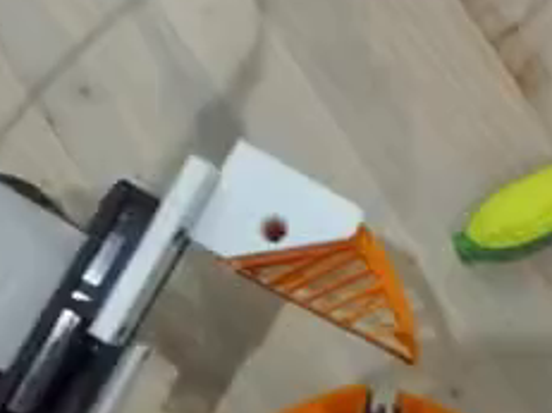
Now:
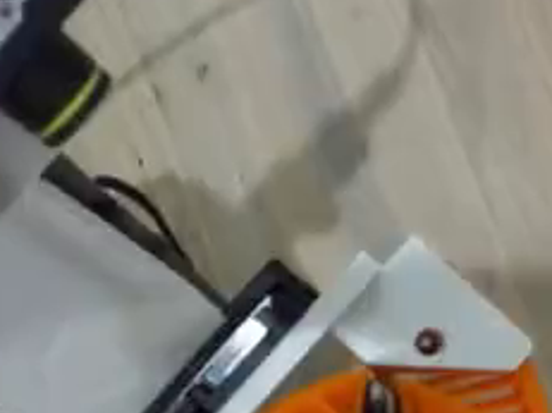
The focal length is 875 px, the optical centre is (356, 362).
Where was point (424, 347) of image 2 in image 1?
[271, 235]
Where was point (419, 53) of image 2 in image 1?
[269, 34]
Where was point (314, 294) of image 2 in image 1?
[157, 200]
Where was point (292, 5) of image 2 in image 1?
[150, 17]
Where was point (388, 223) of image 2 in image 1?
hidden
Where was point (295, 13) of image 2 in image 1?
[153, 23]
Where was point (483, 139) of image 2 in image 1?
[342, 97]
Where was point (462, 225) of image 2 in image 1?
[340, 177]
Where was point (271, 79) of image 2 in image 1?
[145, 86]
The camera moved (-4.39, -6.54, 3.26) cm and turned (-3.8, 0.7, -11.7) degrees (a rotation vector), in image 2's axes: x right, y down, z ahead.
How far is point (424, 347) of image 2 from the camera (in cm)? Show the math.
In image 1: (271, 235)
Lens distortion: small
Without the rotation = (271, 235) rotated by (3.8, -0.7, 11.7) degrees = (293, 159)
Shift in y = 159 − 347 = -188 px
Pixels from centre = 159 − 362 = -203 px
Depth = (focal length × move down − pixels from centre × move ahead) ÷ shift = (875 × (-6.54) − (-203) × 3.26) ÷ (-188) = (-5722.5 − (-661.78)) ÷ (-188) = -5060.72 ÷ (-188) = 26.9 cm
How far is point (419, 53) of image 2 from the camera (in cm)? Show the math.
In image 1: (269, 34)
Lens distortion: small
Without the rotation = (269, 34) rotated by (3.8, -0.7, 11.7) degrees = (332, -46)
Shift in y = -46 − 53 = -99 px
Pixels from centre = -46 − 362 = -408 px
Depth = (focal length × move down − pixels from centre × move ahead) ÷ shift = (875 × (-6.54) − (-408) × 3.26) ÷ (-99) = (-5722.5 − (-1330.08)) ÷ (-99) = -4392.42 ÷ (-99) = 44.4 cm
